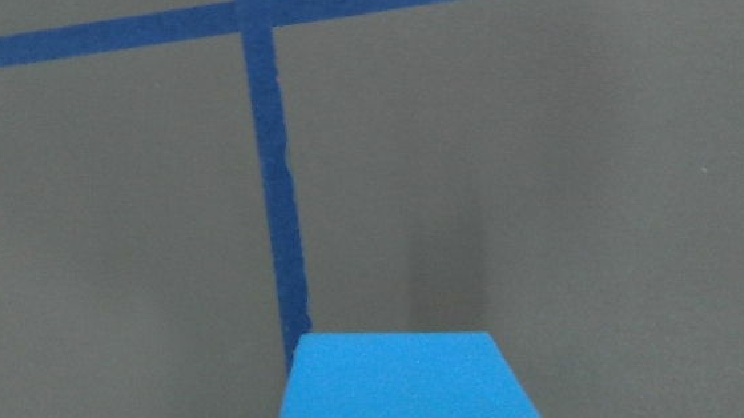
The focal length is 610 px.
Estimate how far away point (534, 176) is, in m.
0.179
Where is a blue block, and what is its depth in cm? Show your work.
Position in the image: (358, 386)
Edge pixels: (288, 386), (521, 386)
Apparent span = 521 − 288 = 233 px
True span ≈ 4.9 cm
Depth = focal length × true span / apparent span = 610 × 4.9 / 233 = 12.8 cm
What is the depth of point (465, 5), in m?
0.180
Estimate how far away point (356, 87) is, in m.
0.183
